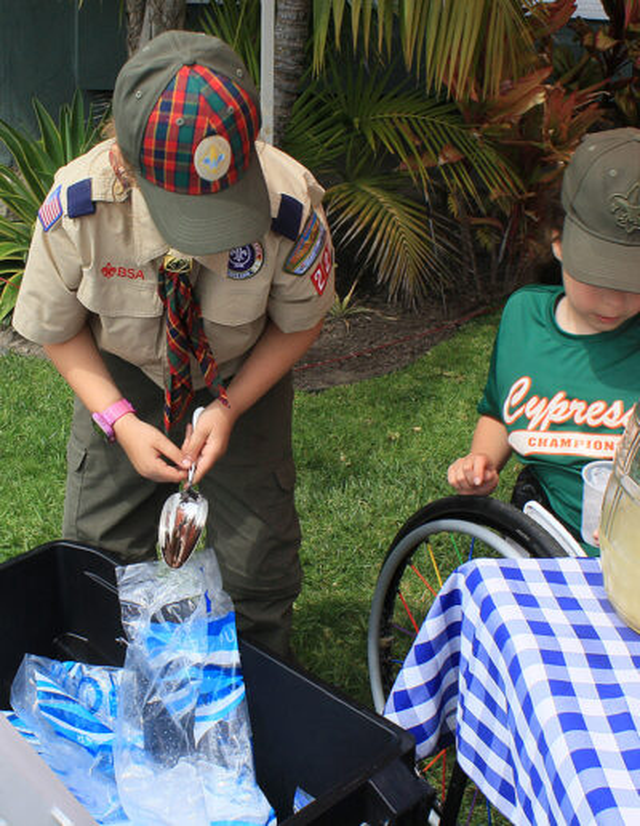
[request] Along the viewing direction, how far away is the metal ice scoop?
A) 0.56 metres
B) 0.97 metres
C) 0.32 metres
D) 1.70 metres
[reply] D)
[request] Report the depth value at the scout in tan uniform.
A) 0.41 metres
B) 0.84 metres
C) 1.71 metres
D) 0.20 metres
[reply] C)
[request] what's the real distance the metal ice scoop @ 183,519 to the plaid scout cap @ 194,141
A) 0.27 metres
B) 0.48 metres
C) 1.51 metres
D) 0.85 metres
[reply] B)
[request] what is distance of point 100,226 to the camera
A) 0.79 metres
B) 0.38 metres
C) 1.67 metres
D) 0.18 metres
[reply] C)
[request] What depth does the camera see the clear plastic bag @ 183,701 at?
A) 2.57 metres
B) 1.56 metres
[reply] B)
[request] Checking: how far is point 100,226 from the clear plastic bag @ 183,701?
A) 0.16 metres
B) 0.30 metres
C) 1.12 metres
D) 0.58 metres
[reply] D)
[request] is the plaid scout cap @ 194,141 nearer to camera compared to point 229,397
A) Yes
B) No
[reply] A)
